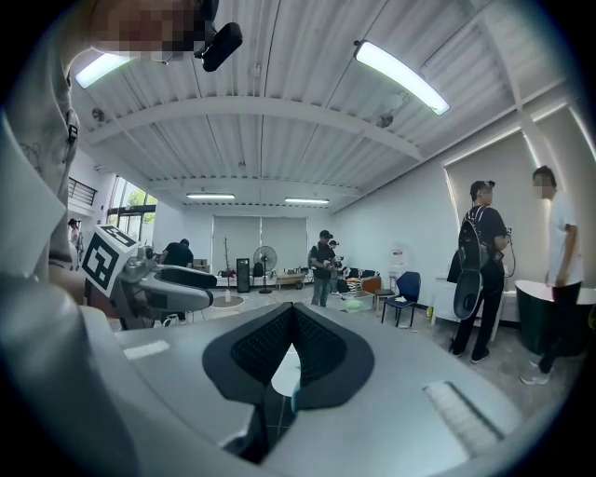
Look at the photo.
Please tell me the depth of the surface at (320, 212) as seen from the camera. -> 5.10 metres.
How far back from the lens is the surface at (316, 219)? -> 5.05 metres.
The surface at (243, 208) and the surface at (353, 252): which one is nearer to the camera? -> The surface at (353, 252).
